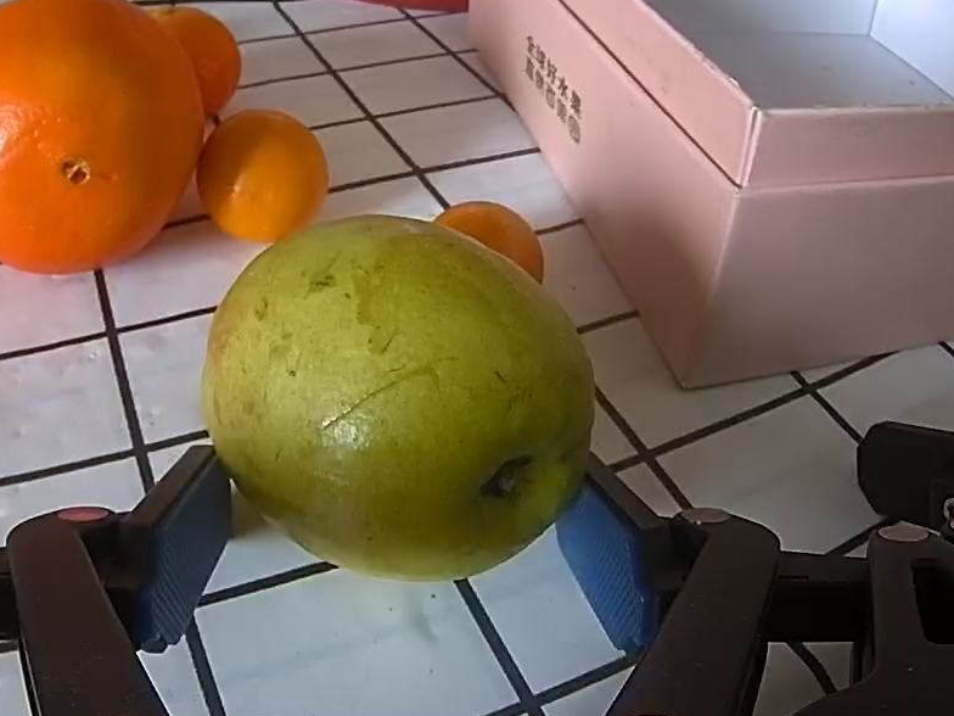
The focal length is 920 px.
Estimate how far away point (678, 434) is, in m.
0.180
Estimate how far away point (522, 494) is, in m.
0.119
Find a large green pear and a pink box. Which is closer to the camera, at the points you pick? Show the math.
Large green pear: at (392, 390), depth ≈ 11.3 cm
Pink box: at (824, 132), depth ≈ 15.5 cm
Depths: 11.3 < 15.5
Answer: large green pear
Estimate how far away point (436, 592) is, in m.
0.150
